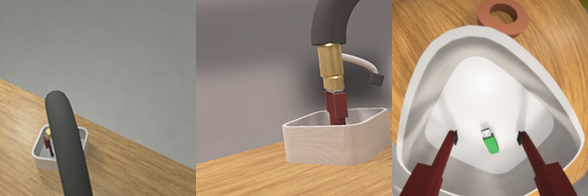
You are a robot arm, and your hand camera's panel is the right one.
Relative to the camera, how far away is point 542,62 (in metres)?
0.12

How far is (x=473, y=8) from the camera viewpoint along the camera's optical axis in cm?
9.8

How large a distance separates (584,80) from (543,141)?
0.15 meters

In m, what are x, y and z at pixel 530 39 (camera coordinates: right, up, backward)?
(0.057, 0.081, -0.115)

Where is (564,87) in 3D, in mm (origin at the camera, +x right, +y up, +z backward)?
(123, 22, -136)

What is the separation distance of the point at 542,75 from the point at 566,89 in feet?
0.42

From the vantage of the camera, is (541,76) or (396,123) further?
(396,123)

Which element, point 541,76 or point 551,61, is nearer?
point 541,76

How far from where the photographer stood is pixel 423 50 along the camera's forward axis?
10.5 centimetres

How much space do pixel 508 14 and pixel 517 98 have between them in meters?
0.12

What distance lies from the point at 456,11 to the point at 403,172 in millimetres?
2762

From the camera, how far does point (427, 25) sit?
0.315 ft

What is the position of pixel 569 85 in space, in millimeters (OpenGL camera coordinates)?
(138, 27, -136)

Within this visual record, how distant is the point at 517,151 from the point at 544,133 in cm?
5.8

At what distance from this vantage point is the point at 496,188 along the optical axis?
0.430 ft

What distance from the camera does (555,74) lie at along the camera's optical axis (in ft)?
0.42

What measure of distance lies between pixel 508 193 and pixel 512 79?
0.626ft

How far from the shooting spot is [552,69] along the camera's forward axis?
0.13m

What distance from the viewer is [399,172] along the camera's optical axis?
3.798 ft

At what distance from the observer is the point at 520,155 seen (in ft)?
0.52
